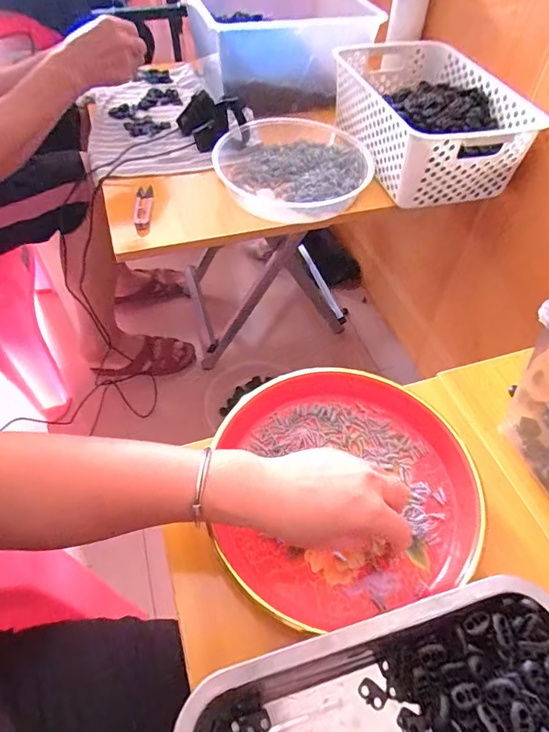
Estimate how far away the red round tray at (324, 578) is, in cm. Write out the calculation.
Endpoints: (210, 528), (485, 528)
Real span: about 23.6 cm
Span in the image = 485 - 210 = 275 px
Focal length: about 450 px
Distance = focal length * real span / span in the image = 450 * 23.6 / 275 = 38.6 cm
